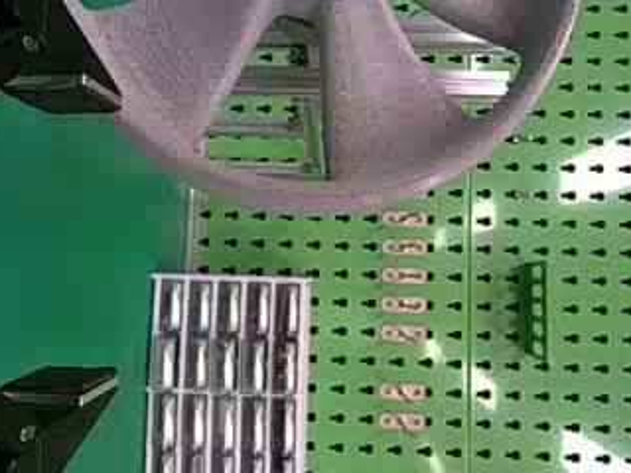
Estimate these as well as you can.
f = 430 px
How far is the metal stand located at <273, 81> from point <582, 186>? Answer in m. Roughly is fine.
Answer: 0.64 m.
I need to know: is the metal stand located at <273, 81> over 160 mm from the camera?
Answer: Yep.
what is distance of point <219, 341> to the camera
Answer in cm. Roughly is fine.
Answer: 60 cm.
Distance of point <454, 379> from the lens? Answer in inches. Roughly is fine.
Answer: 29 in.
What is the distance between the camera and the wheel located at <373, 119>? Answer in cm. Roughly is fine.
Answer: 24 cm.
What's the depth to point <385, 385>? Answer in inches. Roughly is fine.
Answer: 29 in.
